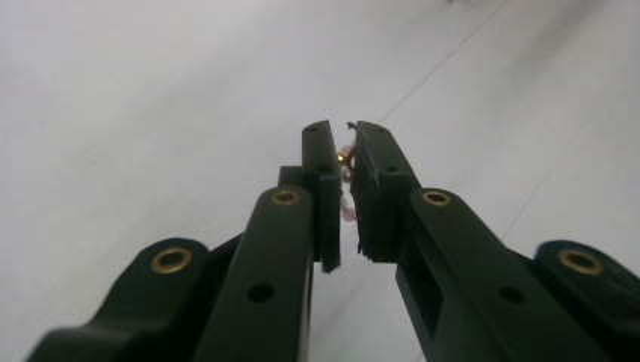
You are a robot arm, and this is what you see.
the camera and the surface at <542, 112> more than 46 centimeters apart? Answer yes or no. No.
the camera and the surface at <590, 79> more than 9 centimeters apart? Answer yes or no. Yes.
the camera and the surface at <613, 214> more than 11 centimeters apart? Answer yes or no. Yes.
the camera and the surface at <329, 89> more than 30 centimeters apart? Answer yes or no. No.
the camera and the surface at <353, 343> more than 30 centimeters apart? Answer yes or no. No.
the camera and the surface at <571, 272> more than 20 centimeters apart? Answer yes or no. No.
